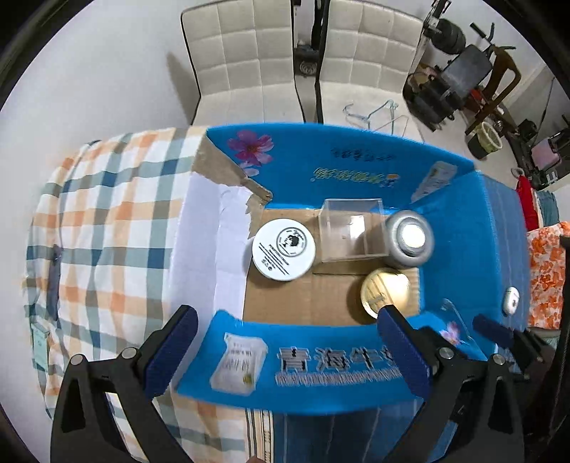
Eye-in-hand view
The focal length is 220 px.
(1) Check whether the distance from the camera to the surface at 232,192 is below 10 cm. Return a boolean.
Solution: false
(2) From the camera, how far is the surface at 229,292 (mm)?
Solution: 242
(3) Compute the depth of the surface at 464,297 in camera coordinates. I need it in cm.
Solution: 19.2
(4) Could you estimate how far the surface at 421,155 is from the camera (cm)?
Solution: 19.4
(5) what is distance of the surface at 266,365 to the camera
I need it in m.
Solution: 0.185
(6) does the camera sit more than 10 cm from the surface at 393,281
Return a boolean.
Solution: true
